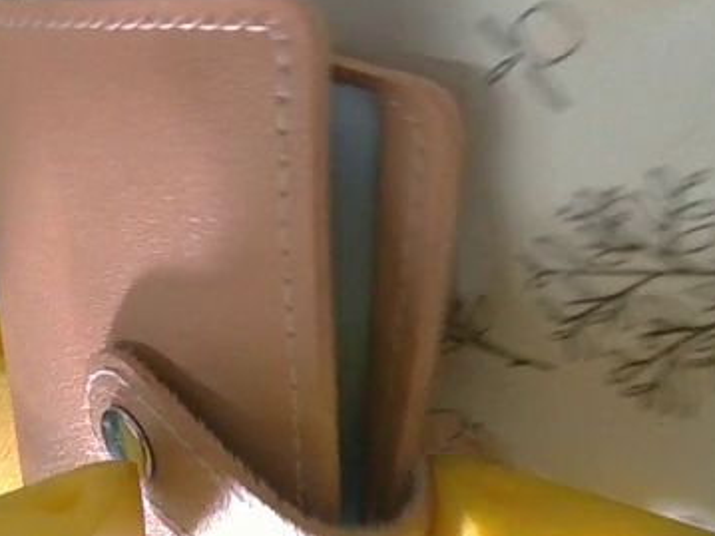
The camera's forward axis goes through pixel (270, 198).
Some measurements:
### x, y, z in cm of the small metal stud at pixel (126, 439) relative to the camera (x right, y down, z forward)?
-1.8, 3.0, 9.7

